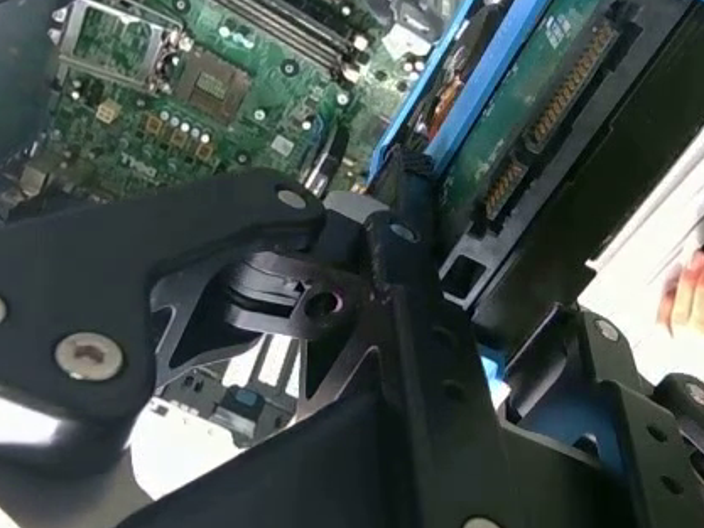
From where the picture was taken, pixel 687,371 is about 49.8 centimeters away.
Measured from the camera, pixel 291,252 is 10.7 centimeters away.
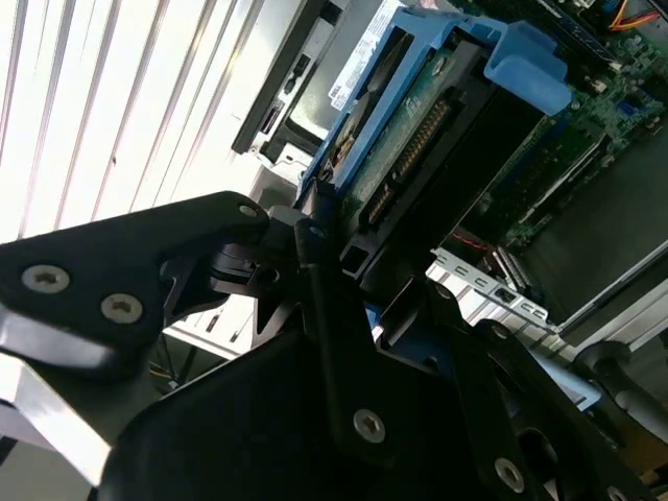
From where the picture was taken, pixel 485,207 is about 47.7 centimeters away.
Measured from the camera, pixel 378,477 is 6.1 centimeters away.
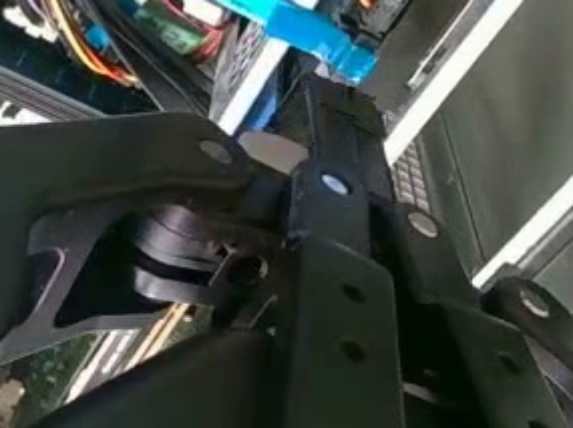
From where the picture was taken, pixel 561,139 is about 24.9 centimeters away.
Measured from the camera, pixel 435,97 is 19.7 centimeters away.
